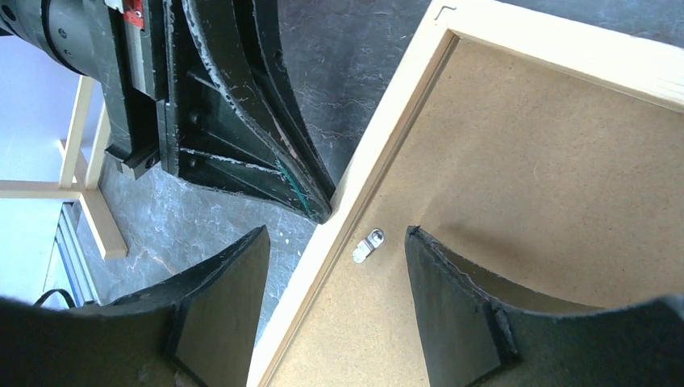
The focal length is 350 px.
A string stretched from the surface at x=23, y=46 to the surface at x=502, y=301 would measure 60.0cm.
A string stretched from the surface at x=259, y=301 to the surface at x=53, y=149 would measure 58.1cm.
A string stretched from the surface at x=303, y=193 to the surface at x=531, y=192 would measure 10.1cm.
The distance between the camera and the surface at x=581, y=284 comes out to 12.6cm.
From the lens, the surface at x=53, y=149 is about 52.8cm away.
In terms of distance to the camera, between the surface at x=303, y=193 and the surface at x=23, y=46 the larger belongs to the surface at x=23, y=46.
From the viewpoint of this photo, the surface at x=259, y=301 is 13.0cm away.
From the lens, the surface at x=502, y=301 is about 7.1cm away.
